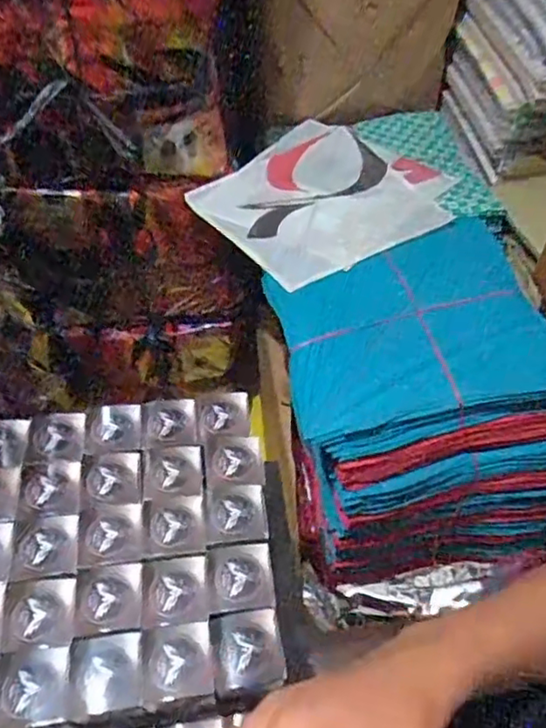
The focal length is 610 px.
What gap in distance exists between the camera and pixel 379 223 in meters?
1.003

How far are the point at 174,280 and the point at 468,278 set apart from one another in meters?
0.621

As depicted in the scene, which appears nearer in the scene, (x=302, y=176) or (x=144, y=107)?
(x=144, y=107)

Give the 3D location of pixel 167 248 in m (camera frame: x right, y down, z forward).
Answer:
(-0.214, -0.234, 1.252)

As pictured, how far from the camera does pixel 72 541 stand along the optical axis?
57.5cm

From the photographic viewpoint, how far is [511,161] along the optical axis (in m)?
1.058

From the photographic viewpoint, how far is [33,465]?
0.625 meters

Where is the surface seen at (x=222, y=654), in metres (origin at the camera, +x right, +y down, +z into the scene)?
(-0.043, 0.247, 0.515)

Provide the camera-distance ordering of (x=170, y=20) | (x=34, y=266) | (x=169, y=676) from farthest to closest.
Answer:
(x=34, y=266) > (x=170, y=20) > (x=169, y=676)

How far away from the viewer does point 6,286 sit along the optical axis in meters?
1.352

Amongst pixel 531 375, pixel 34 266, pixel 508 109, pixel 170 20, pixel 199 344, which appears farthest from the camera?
pixel 199 344

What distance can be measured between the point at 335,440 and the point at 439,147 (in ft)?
2.079

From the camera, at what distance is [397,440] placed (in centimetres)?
78.1

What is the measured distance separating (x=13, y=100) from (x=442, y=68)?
82.4 centimetres

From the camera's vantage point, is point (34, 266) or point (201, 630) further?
point (34, 266)

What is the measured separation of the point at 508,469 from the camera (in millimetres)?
840

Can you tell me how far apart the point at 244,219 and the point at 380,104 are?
630 millimetres

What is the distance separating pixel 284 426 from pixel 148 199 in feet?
1.892

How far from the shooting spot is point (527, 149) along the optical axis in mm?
1039

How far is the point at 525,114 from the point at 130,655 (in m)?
0.943

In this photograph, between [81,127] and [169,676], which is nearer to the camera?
[169,676]

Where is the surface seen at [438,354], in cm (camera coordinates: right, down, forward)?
(21.8, -1.2, 80.6)

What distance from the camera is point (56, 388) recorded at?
154.3 cm
